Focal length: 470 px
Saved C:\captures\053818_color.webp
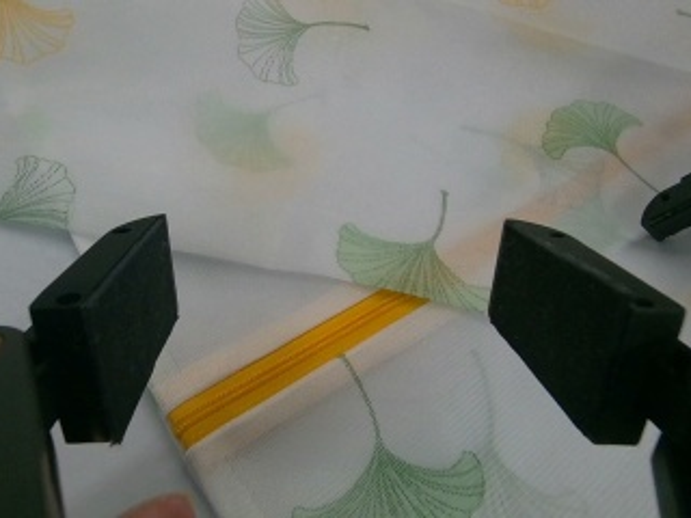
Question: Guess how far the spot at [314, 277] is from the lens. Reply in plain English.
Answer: Depth: 0.162 meters.

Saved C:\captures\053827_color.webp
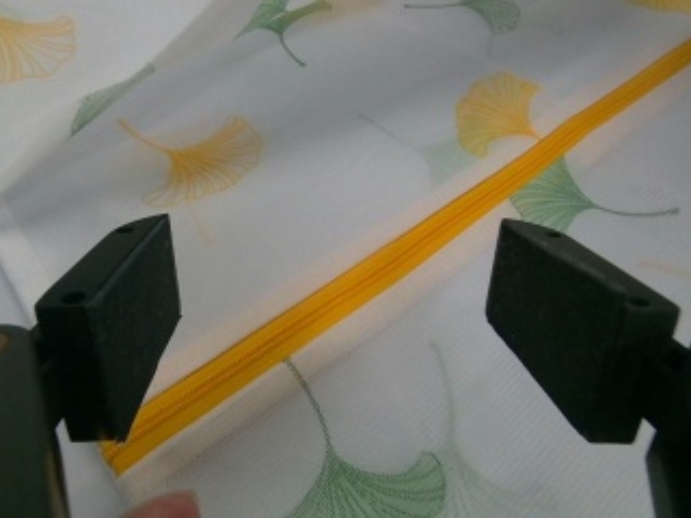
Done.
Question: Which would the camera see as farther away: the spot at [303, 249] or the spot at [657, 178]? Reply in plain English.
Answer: That's the spot at [657, 178].

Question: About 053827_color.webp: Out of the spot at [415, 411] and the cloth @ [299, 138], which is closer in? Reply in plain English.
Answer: The spot at [415, 411].

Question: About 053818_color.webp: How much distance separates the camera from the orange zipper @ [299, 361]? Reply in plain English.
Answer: It's roughly 0.143 meters from the lens.

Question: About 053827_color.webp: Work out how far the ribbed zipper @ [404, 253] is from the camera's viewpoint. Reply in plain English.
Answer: Approximately 0.160 meters.

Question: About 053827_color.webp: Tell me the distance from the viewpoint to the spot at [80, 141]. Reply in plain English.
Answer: Roughly 0.172 meters from the viewpoint.

